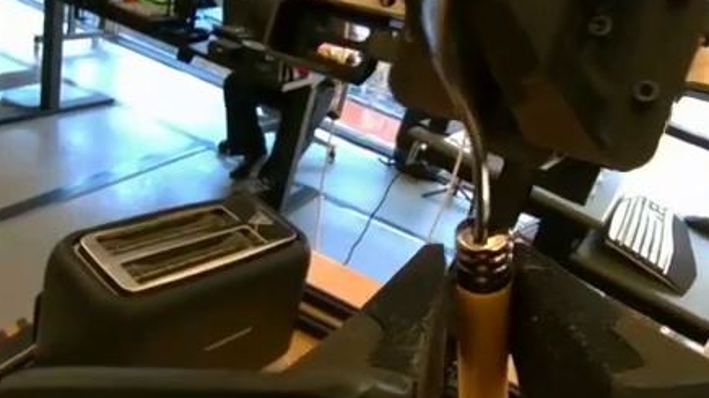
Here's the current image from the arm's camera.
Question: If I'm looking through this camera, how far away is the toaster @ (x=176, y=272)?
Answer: Roughly 0.51 metres.

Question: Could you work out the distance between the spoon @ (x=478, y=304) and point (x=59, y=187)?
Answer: Roughly 2.70 metres.

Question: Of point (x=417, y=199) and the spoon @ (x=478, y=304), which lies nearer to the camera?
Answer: The spoon @ (x=478, y=304).

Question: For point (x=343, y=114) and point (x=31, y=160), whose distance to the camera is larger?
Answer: Point (x=343, y=114).

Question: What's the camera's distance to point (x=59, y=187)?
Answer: Roughly 2.46 metres.

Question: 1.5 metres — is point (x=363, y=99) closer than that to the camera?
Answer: Nope.

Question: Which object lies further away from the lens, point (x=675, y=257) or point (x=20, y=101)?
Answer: Point (x=20, y=101).

